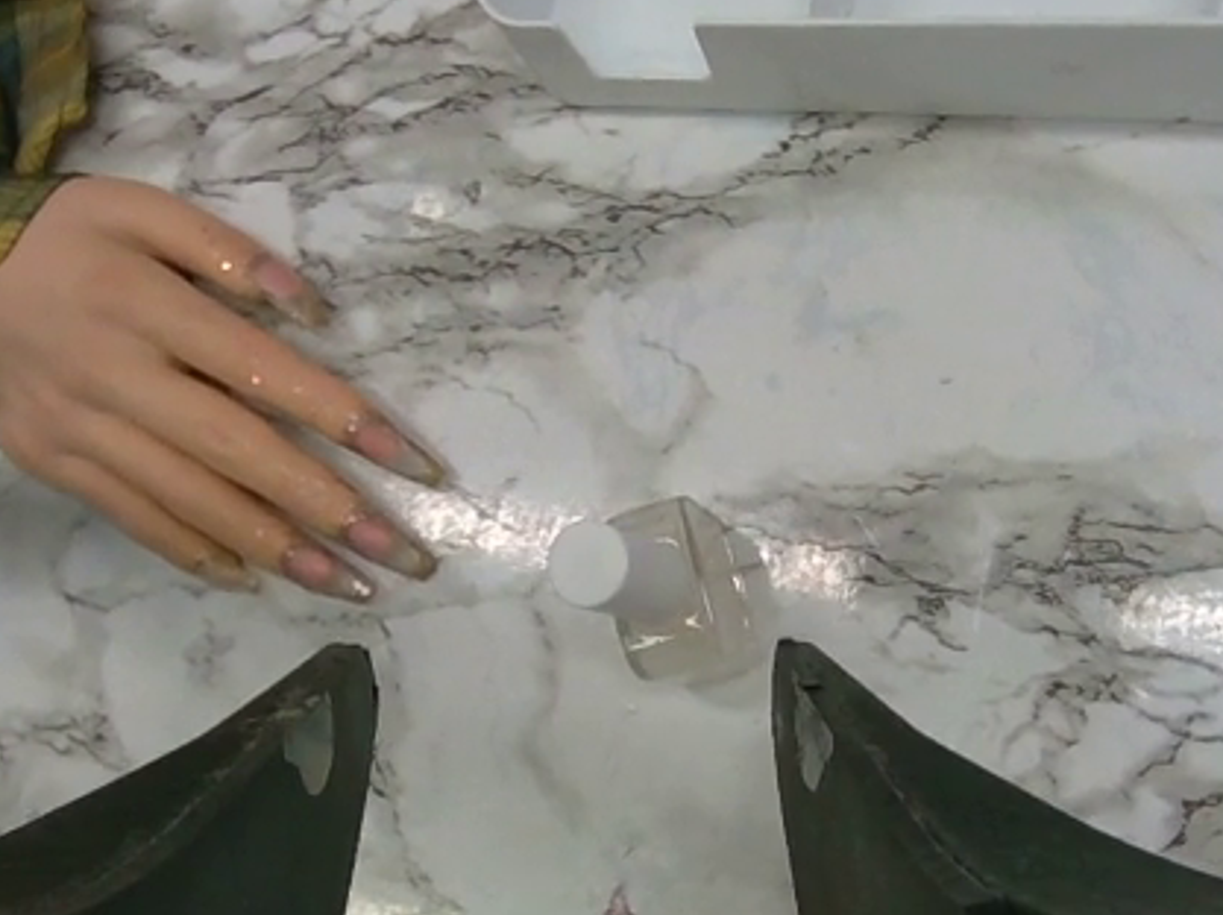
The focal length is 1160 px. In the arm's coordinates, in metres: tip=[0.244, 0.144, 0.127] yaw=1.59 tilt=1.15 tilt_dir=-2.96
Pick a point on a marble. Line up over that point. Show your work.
Marble: pixel (1124, 441)
Where the gripper would land: (768, 730)
Error right in the image: about 0.078 m
Error up in the image: about 0.056 m
Image right, in the arm's axes = (cos(yaw), sin(yaw)) = (cos(1.59), sin(1.59)) = (-0.019, 1.000)
Image up, in the arm's axes = (-sin(yaw), cos(yaw)) = (-1.000, -0.019)
Move = error right * image right + error up * image up = 0.078 * (-0.019, 1.000) + 0.056 * (-1.000, -0.019) = (-0.057, 0.077) m
Target = tip + move = (0.244, 0.144) + (-0.057, 0.077) = (0.187, 0.221) m
Distance to move = sqrt((-0.057)^2 + 0.077^2) = 0.096 m
Lined up to begin with (within 0.02 m)? 0.096 >= 0.02, so no
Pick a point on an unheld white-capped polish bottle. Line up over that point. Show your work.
Unheld white-capped polish bottle: pixel (661, 567)
Where the gripper would land: (768, 730)
Error right in the image: about -0.006 m
Error up in the image: about 0.026 m
Image right, in the arm's axes = (cos(yaw), sin(yaw)) = (cos(1.59), sin(1.59)) = (-0.019, 1.000)
Image up, in the arm's axes = (-sin(yaw), cos(yaw)) = (-1.000, -0.019)
Move = error right * image right + error up * image up = -0.006 * (-0.019, 1.000) + 0.026 * (-1.000, -0.019) = (-0.026, -0.006) m
Target = tip + move = (0.244, 0.144) + (-0.026, -0.006) = (0.218, 0.138) m
Distance to move = sqrt((-0.026)^2 + (-0.006)^2) = 0.027 m
Lined up to begin with (within 0.02 m)? 0.027 >= 0.02, so no
